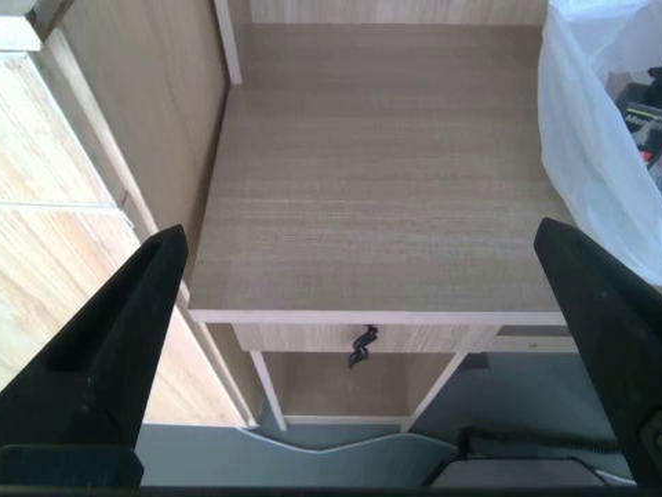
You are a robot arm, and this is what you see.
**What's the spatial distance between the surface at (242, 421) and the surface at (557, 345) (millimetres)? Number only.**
623

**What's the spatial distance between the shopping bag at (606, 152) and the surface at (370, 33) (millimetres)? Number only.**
382

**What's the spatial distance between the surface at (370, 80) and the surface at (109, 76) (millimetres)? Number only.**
378

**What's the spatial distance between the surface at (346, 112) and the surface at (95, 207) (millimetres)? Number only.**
329

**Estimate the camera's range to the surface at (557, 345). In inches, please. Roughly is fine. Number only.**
21

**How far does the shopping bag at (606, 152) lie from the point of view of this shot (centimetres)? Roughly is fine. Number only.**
40

